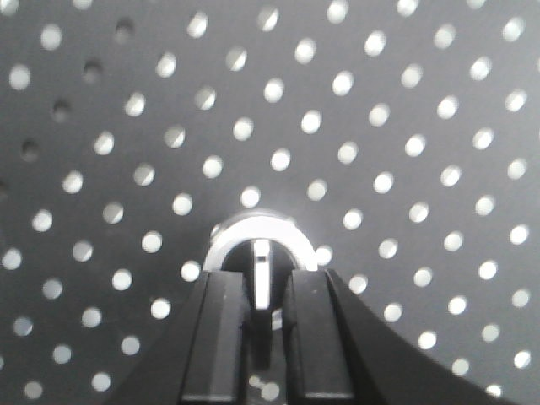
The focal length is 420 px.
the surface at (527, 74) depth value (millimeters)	132
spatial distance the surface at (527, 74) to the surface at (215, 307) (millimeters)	119
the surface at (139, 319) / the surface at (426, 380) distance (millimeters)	92
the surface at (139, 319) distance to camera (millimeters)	131
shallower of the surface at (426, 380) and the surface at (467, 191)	surface at (426, 380)
